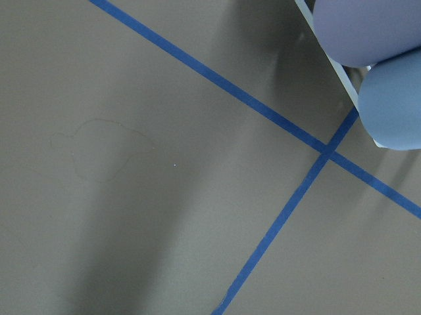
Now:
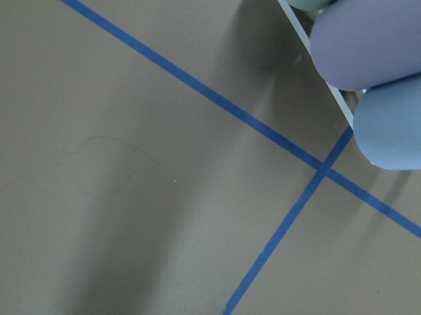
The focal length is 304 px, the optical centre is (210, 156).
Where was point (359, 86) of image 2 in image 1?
[364, 62]
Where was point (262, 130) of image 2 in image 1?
[264, 112]
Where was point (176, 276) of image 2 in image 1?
[176, 262]
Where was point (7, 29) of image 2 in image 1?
[1, 9]
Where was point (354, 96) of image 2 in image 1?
[359, 73]
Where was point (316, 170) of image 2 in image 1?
[319, 153]
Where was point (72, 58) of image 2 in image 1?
[68, 39]
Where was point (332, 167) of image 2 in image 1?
[336, 150]
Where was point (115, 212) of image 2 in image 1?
[113, 196]
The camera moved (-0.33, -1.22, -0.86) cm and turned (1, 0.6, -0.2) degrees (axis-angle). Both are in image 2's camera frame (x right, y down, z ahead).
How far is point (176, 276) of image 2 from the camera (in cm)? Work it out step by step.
In image 1: (176, 262)
Lens distortion: small
Corrected for the turn = (176, 262) rotated by (-1, -0.6, 0.2) degrees = (172, 268)
Parallax in y = 268 - 276 = -8 px, too small to triangulate
Estimated depth ≈ 32.6 cm
